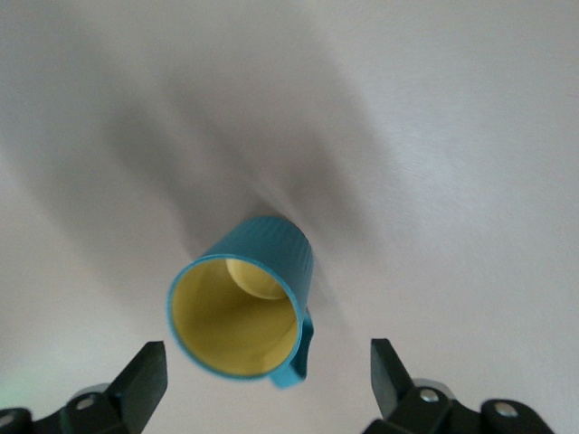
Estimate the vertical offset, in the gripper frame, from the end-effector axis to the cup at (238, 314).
down: 2.0cm
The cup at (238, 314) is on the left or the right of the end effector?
left
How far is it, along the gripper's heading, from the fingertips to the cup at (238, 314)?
around 8.9cm
